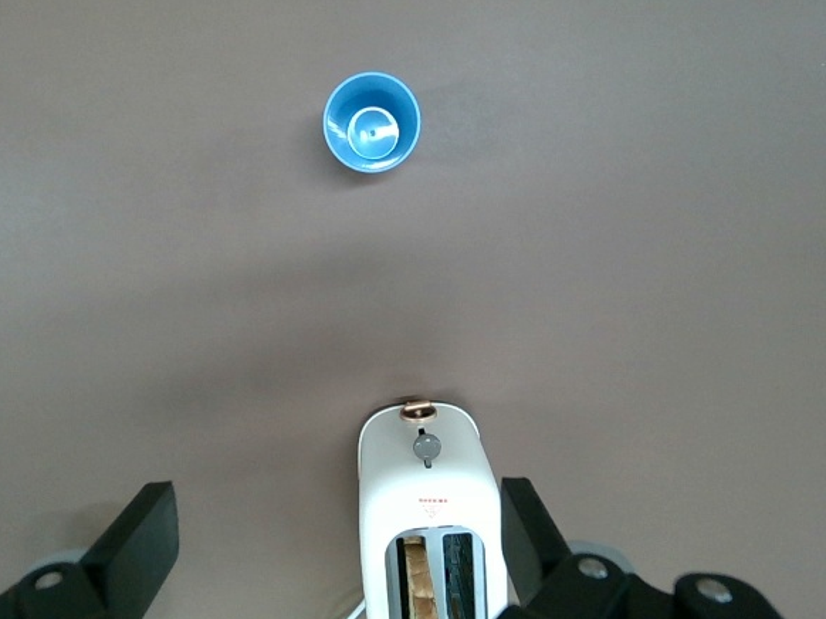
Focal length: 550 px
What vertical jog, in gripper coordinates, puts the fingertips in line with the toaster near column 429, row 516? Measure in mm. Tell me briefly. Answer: It's 174 mm down.
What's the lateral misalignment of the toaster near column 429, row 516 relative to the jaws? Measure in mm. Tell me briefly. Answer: Around 61 mm right.
